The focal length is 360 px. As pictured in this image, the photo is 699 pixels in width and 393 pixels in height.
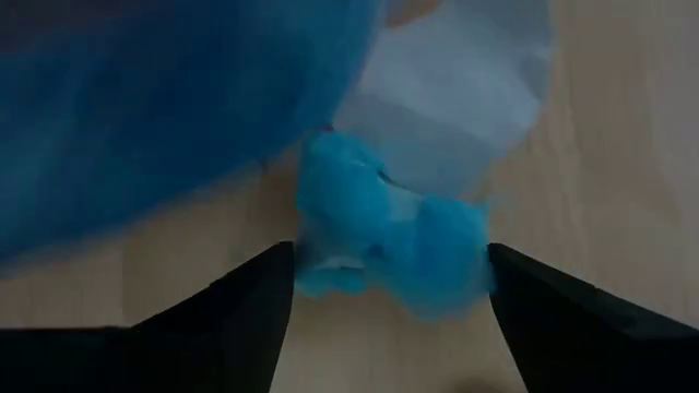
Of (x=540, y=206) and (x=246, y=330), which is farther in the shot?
(x=540, y=206)

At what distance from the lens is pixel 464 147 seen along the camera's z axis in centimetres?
13.1

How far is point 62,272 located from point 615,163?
0.729 ft

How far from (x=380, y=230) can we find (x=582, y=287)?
4.9 cm

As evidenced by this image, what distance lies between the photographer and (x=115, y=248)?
14.1 cm

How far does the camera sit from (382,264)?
10.1 cm

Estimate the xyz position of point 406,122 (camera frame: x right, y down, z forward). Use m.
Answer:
(0.020, -0.028, 0.131)

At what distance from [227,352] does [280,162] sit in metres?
0.087

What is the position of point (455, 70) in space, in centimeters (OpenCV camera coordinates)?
(4.0, -4.9, 13.4)

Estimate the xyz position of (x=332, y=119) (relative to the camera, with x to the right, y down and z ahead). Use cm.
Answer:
(-0.7, -3.0, 13.4)

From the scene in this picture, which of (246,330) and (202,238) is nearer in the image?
(246,330)

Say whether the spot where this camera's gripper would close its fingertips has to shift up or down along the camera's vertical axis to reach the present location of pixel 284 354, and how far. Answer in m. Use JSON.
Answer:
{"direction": "down", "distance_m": 0.040}

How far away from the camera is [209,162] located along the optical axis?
137mm

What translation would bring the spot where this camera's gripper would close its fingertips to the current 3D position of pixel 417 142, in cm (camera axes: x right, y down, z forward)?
(1.4, -3.9, 2.2)

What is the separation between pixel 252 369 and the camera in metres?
0.075

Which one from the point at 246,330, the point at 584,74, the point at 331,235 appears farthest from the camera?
the point at 584,74

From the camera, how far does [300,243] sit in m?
0.114

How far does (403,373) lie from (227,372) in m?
0.082

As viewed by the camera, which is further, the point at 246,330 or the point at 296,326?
the point at 296,326

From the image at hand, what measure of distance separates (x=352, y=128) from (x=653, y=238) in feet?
0.387

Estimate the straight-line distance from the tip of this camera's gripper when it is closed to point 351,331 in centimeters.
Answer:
3.9

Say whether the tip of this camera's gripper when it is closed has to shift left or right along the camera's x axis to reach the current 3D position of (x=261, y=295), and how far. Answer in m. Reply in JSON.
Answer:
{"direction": "left", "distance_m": 0.031}

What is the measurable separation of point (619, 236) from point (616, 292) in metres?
0.020

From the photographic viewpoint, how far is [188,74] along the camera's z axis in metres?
0.134

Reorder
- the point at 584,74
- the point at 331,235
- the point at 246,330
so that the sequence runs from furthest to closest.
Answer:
the point at 584,74 > the point at 331,235 > the point at 246,330

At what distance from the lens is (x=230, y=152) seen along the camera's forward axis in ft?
0.453

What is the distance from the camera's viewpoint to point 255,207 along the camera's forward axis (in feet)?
0.460
